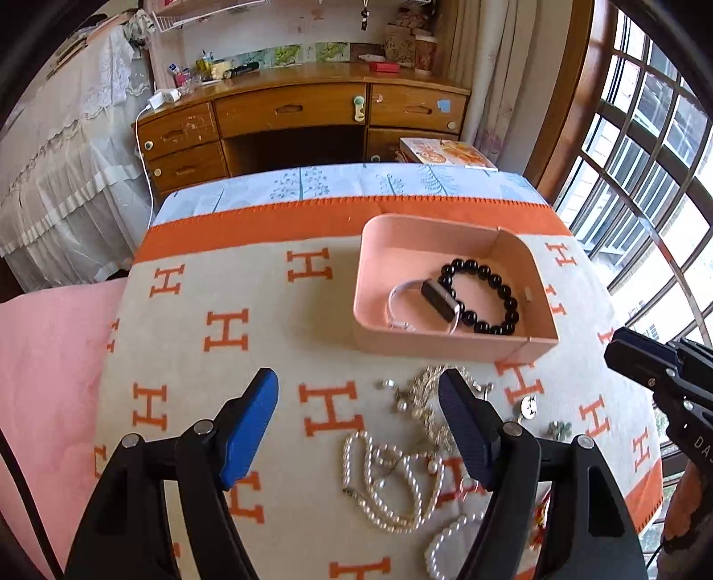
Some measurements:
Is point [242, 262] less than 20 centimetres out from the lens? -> nope
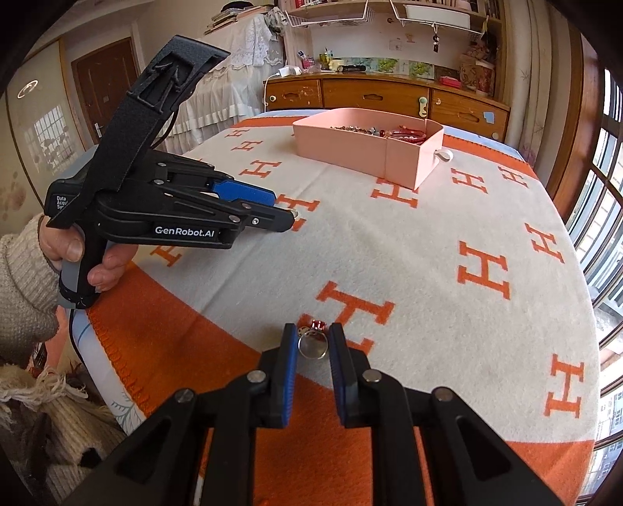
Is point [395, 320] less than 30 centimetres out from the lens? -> yep
